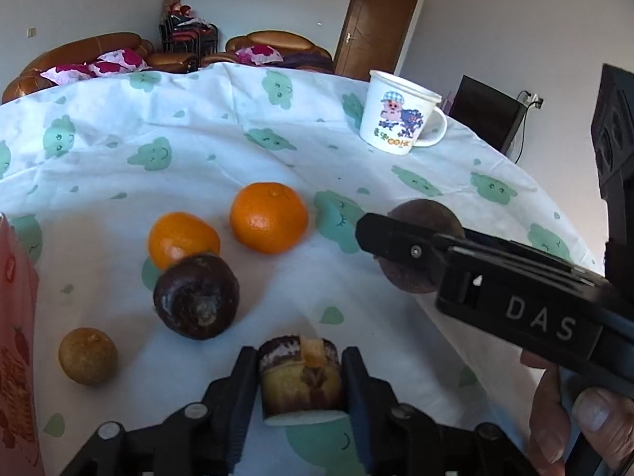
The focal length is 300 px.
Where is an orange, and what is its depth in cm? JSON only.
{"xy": [269, 215], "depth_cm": 15.9}
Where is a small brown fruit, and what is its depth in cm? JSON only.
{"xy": [87, 350], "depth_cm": 9.4}
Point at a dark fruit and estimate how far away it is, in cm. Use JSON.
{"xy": [196, 293], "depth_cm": 11.8}
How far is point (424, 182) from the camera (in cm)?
30.8
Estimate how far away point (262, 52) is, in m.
2.603
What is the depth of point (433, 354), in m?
0.150
